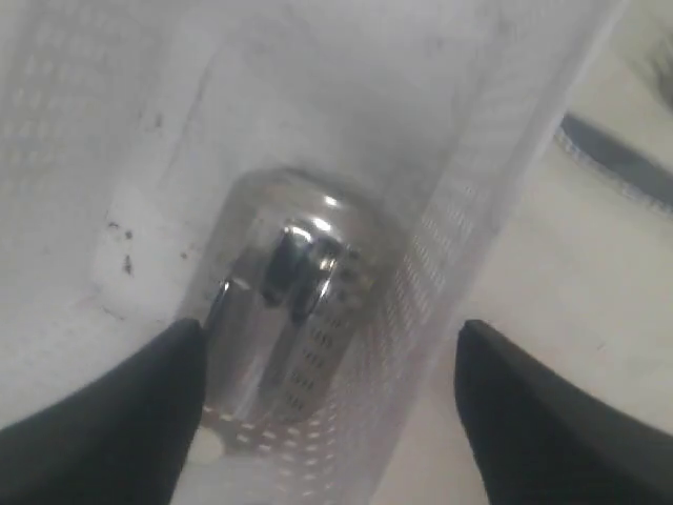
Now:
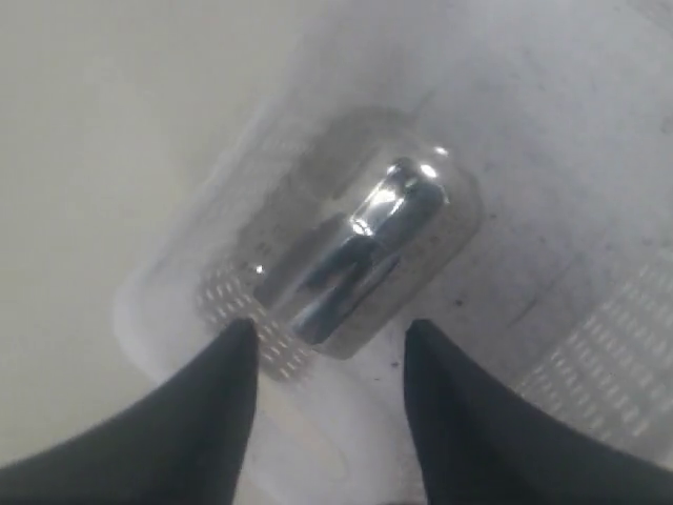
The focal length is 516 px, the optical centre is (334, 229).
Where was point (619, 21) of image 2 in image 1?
out of view
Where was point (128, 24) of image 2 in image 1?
out of view
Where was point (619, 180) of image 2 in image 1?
[438, 126]
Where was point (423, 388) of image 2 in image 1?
on the gripper
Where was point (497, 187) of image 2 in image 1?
[334, 162]
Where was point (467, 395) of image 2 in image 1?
on the gripper
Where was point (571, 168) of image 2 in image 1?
[393, 127]
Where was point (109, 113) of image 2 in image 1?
out of view
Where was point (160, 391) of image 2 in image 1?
on the gripper
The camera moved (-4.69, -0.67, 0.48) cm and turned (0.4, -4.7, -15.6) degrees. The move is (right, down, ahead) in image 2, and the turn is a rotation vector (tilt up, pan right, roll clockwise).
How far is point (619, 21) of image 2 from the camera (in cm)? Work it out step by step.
In image 1: out of view, so can't triangulate
Estimated depth ≈ 22.0 cm
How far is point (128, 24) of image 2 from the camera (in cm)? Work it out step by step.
In image 1: out of view, so can't triangulate
Estimated depth ≈ 27.5 cm
